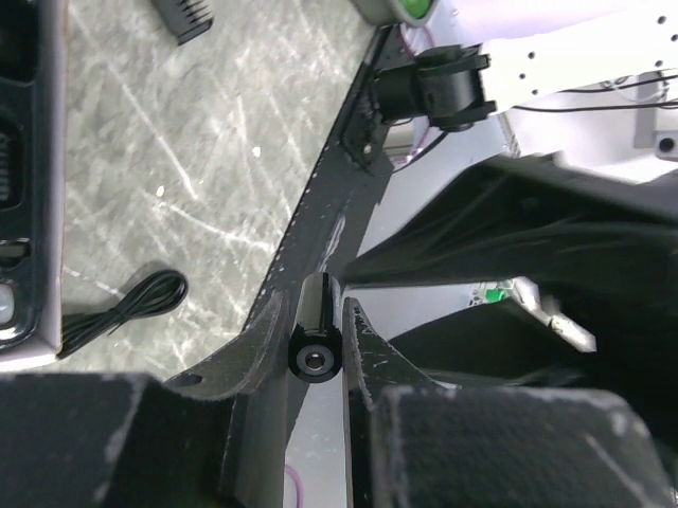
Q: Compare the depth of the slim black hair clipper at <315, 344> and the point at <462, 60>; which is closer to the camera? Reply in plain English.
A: The slim black hair clipper at <315, 344> is in front.
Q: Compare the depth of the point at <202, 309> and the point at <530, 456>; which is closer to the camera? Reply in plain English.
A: The point at <530, 456> is in front.
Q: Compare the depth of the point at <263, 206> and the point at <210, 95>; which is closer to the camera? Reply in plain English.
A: The point at <210, 95> is in front.
